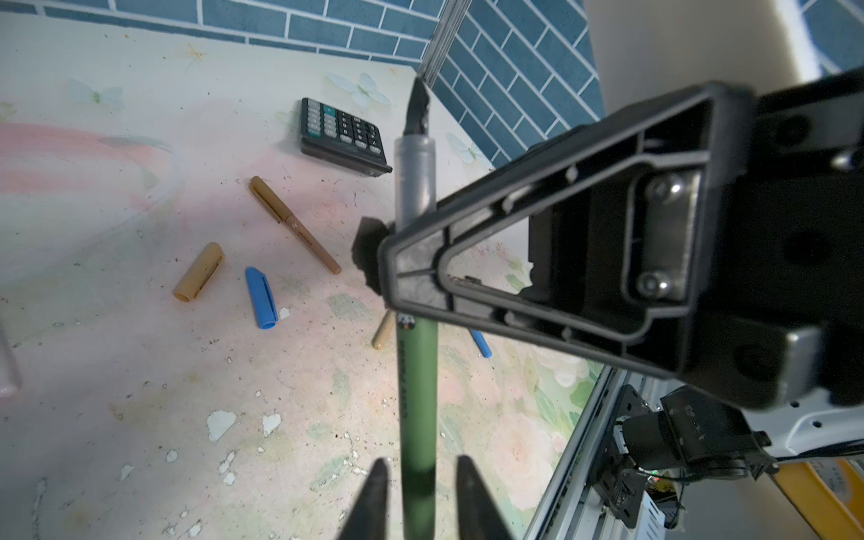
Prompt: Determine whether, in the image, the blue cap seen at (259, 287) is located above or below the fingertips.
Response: above

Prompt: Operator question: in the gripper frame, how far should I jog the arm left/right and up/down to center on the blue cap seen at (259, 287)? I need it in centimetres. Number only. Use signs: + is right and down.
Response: (-14.9, 3.5)

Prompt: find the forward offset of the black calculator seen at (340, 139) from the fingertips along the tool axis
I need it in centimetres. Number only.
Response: 40.8

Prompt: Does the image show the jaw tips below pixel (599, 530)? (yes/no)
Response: no

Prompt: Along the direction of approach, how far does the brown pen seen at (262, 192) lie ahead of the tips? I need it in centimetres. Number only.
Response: 29.2

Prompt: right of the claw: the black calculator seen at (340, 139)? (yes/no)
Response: no

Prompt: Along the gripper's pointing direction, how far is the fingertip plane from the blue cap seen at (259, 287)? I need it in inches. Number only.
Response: 7.9

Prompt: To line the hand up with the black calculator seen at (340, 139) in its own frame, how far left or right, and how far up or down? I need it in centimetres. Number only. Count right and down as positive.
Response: (-10.6, -8.0)

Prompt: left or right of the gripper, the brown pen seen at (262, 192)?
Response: left

